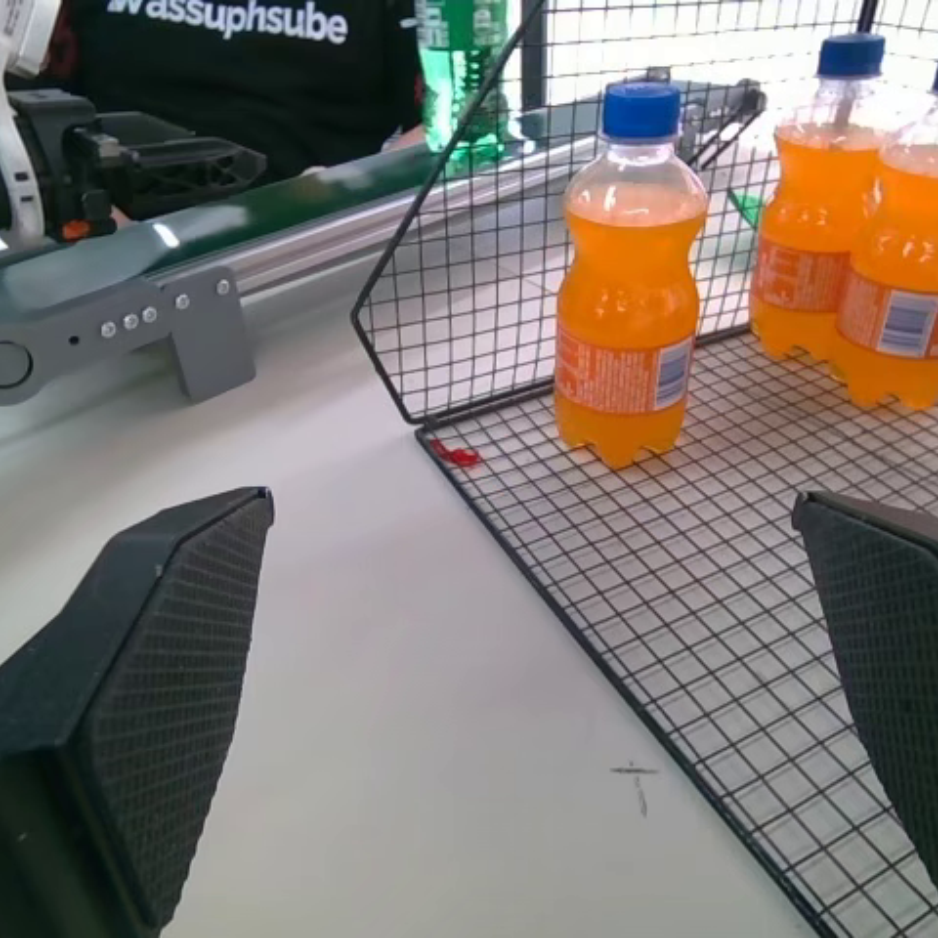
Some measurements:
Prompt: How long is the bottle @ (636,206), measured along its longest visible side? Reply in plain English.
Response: I'd put the bottle @ (636,206) at 16.2 cm.

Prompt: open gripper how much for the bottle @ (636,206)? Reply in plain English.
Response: Just about 5.0 cm.

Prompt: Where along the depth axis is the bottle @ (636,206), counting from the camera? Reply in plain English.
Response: Close to 29.6 cm.

